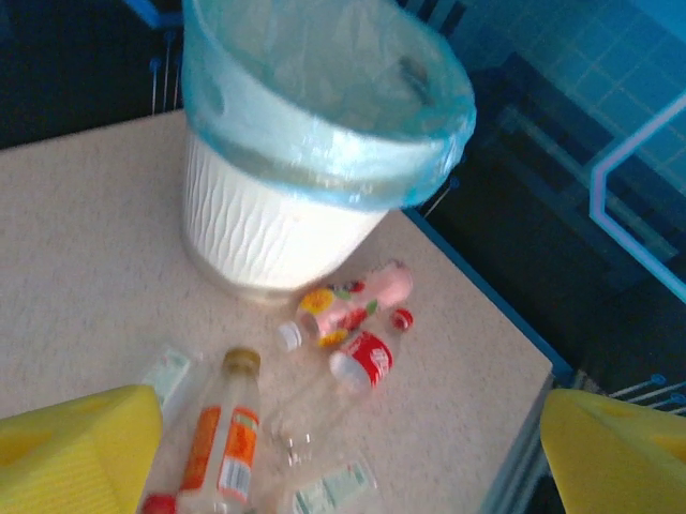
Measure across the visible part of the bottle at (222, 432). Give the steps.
Physical size ≈ 5.5 cm
Edges: (196, 428), (255, 438)
Apparent size = sqrt((255 - 196)^2 + (438 - 428)^2) = 60 px
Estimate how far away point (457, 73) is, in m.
0.413
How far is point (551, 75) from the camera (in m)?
0.541
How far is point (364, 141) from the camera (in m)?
0.300
